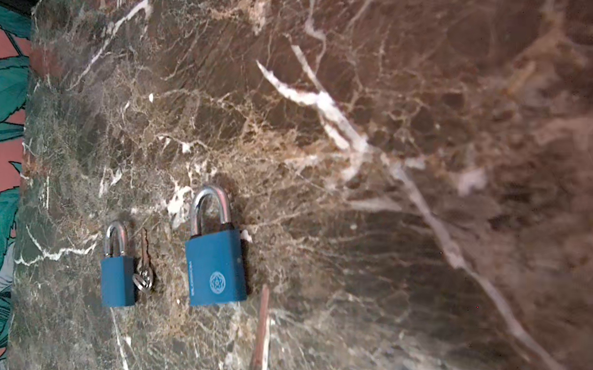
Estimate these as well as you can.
(1) Tell me the distance from the viewpoint to the slim coppery metal key at pixel [261, 334].
Solution: 15.3 centimetres
(2) Camera distance of pixel [376, 193]?
Solution: 13.4 centimetres
(3) I'm wondering how far the slim coppery metal key at pixel [261, 334] is from the ringed spare key at pixel [143, 279].
Solution: 10.9 centimetres
(4) Give me the depth of pixel [102, 226].
Solution: 26.3 centimetres
(5) Is the ringed spare key at pixel [143, 279] further back in the scene than pixel [540, 284]? Yes or no?
Solution: yes
(6) Estimate the real-world distance between pixel [540, 284] and pixel [356, 55].
Solution: 9.9 centimetres
(7) Along the optical axis, what's the offset from pixel [356, 55] to pixel [211, 153]?
Solution: 4.5 centimetres
(8) What's the camera depth reading for pixel [421, 210]?
Solution: 12.4 centimetres
